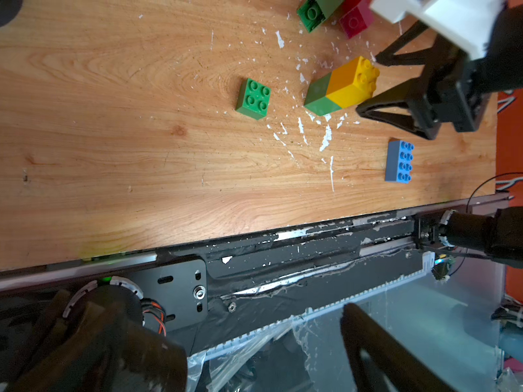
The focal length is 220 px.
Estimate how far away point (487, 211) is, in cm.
51.0
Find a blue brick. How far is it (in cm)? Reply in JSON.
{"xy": [399, 168], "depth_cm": 35.2}
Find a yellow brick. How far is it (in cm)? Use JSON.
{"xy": [351, 89], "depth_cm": 24.2}
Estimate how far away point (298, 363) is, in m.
0.311
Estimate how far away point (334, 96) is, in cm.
26.1
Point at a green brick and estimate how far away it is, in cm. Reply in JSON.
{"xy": [253, 100], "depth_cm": 24.4}
